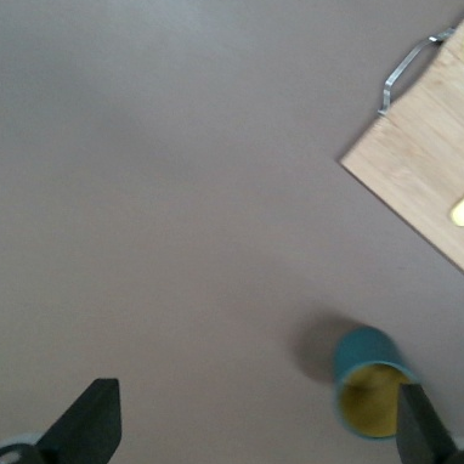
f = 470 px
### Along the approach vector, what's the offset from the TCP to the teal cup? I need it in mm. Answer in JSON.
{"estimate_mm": 352}

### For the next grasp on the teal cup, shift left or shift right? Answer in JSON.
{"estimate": "right"}

